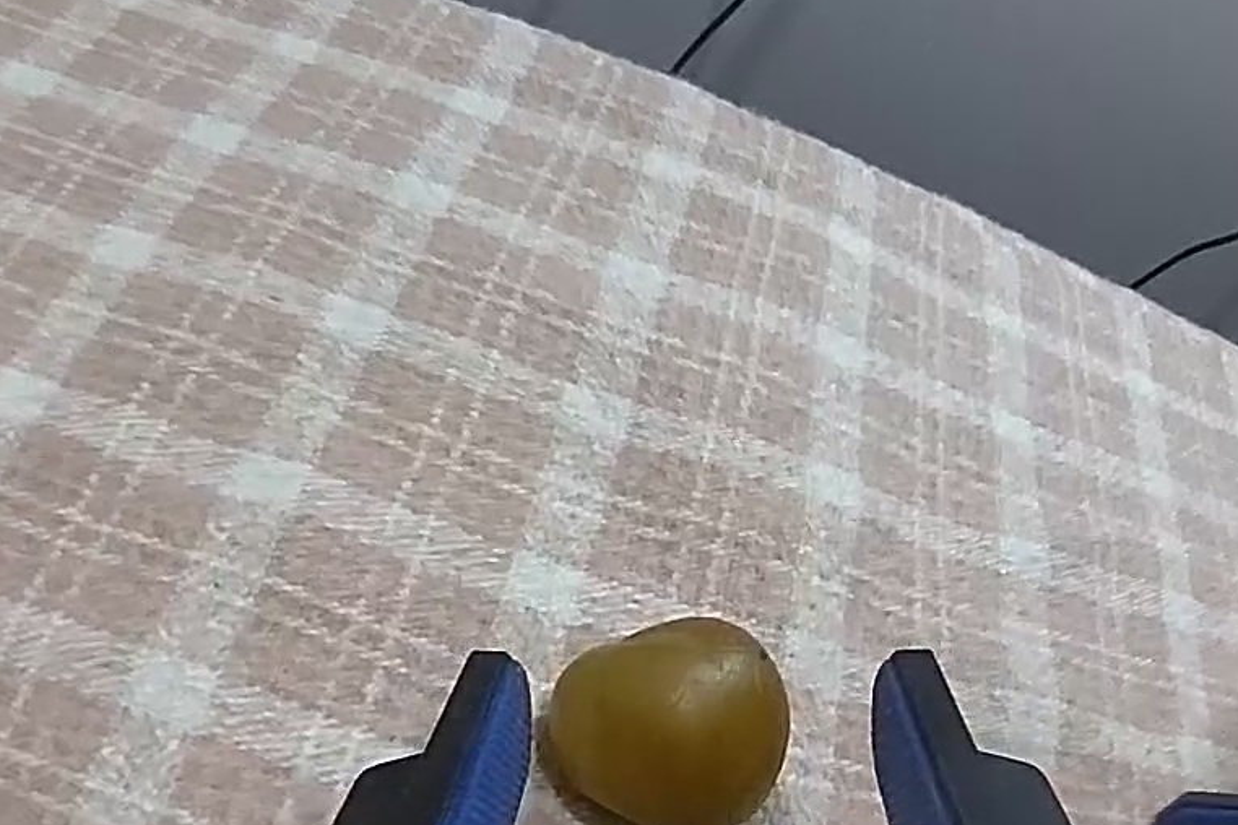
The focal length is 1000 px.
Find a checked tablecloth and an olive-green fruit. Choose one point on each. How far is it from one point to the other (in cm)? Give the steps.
Checked tablecloth: at (241, 317), depth: about 16.5 cm
Olive-green fruit: at (671, 747), depth: about 13.0 cm
Offset across the image: about 10.0 cm
Depth offset = 16.5 - 13.0 = 3.5 cm
Total distance = sqrt(offset across the image^2 + depth offset^2) = sqrt(10.0^2 + 3.5^2) = 10.6 cm
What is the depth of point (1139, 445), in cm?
25.2
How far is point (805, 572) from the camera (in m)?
0.182
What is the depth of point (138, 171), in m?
0.174
